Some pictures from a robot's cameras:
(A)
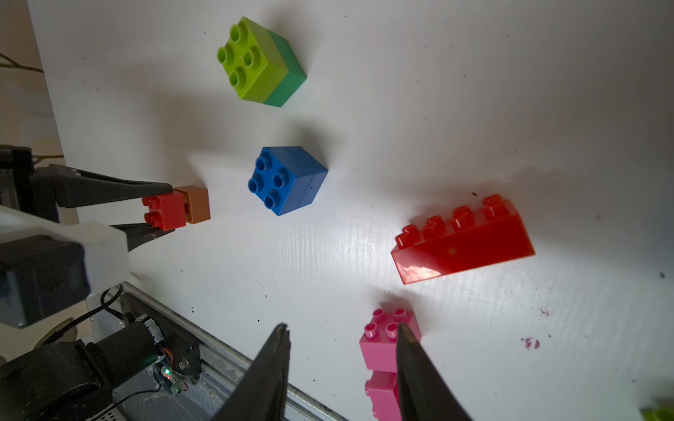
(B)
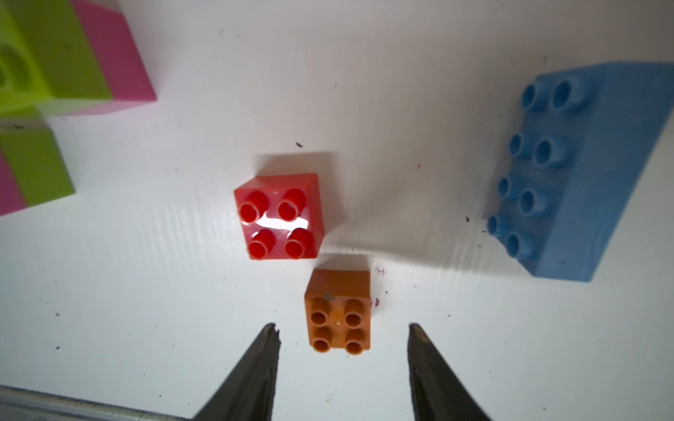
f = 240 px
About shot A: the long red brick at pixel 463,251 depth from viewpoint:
11.7cm
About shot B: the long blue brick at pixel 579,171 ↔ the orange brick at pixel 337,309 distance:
10.0cm
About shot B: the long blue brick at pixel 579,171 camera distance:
7.2cm
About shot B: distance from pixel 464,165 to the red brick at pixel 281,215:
8.2cm
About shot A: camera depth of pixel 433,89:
13.5cm
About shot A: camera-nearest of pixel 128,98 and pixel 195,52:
pixel 195,52
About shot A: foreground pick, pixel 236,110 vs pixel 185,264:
pixel 236,110
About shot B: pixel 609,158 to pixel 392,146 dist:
6.8cm
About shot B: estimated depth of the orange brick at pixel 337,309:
11.0cm
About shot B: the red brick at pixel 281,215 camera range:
9.4cm
